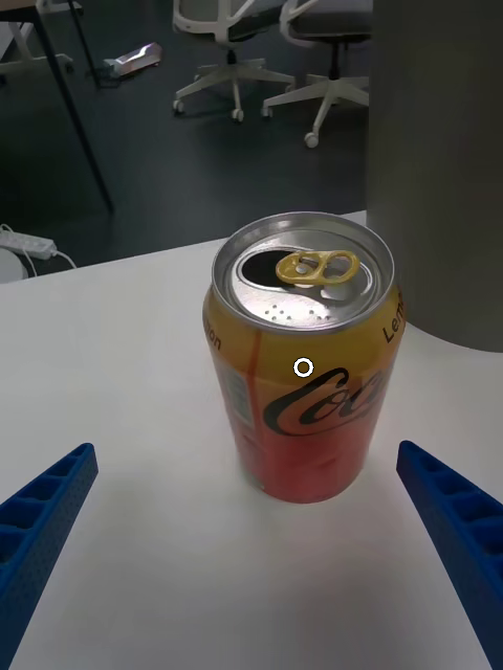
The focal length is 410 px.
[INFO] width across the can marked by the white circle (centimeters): 6.0
